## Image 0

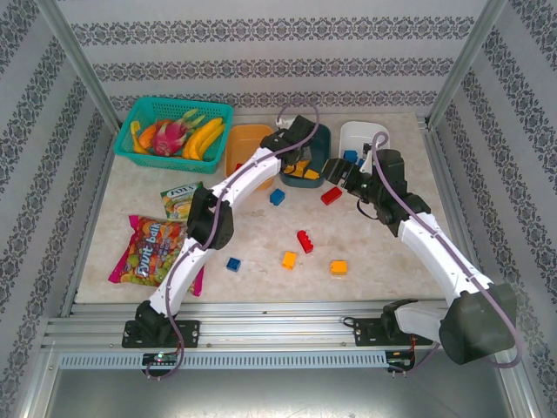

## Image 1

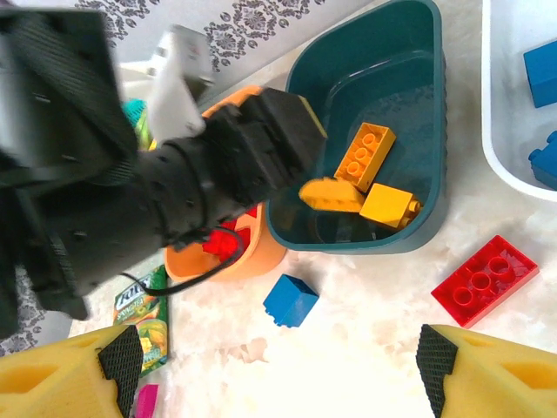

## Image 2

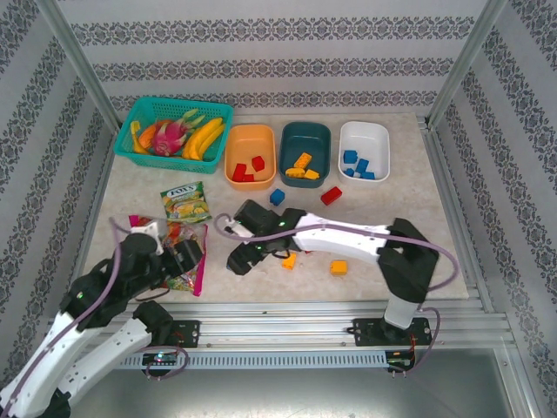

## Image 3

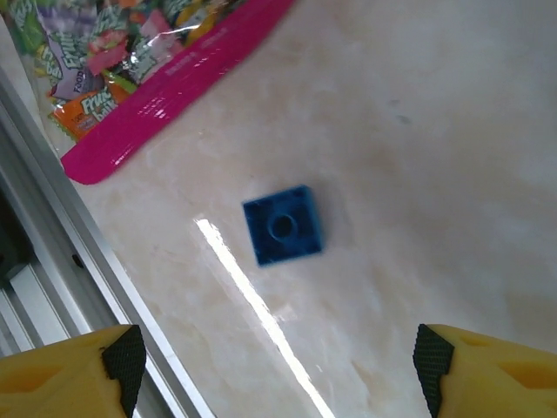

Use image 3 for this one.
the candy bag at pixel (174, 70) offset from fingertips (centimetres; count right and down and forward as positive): -5.1, -6.3, 11.3
